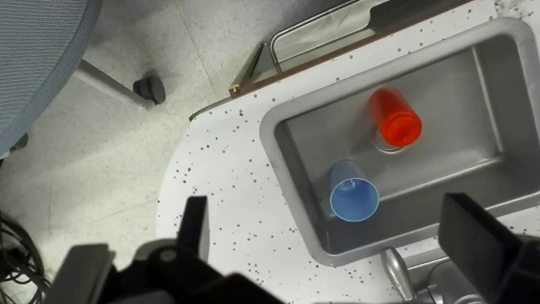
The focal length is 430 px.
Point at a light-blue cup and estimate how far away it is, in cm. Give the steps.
Position in the image: (353, 199)
Endpoints: (330, 190), (377, 190)
Apparent size = 377 - 330 = 47 px
Physical size ≈ 5.0 cm
Distance = focal length · physical size / apparent size = 430 · 5.0 / 47 = 45.7 cm
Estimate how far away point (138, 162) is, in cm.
106.5
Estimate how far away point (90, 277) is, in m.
0.097
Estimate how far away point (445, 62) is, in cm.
44.4
